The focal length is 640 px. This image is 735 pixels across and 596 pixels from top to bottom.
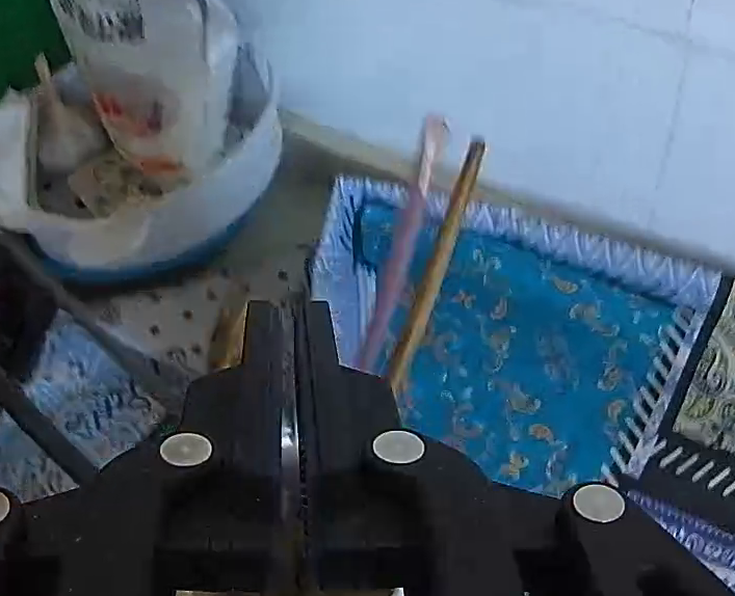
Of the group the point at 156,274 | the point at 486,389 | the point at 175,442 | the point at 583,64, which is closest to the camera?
the point at 175,442

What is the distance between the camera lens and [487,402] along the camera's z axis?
0.333 m

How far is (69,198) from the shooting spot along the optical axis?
378 millimetres

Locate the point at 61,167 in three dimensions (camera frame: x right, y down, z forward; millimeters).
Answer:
(-196, -79, 374)

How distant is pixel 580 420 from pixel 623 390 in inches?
1.15

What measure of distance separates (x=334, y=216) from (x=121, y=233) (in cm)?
11.9

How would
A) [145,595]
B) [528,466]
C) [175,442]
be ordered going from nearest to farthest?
[145,595] < [175,442] < [528,466]

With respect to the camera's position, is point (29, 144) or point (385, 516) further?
point (29, 144)

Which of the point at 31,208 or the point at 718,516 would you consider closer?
the point at 718,516

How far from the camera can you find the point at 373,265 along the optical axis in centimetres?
38.2

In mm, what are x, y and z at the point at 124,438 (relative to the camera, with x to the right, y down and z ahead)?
(-133, 84, 341)

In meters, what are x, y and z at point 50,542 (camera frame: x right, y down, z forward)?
(-0.035, 0.030, 0.065)

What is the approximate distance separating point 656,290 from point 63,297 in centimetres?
31.9

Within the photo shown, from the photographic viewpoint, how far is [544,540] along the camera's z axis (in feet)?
0.241

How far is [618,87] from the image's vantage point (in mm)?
263

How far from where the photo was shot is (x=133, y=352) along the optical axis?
33.8 cm

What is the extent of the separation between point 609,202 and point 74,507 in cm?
30.2

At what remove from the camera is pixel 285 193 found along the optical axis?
42.6cm

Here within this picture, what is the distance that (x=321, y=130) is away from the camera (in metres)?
0.416

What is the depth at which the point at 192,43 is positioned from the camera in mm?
273

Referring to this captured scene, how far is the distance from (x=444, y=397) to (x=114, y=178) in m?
0.230

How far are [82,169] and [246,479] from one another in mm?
355

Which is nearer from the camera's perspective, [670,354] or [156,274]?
[670,354]
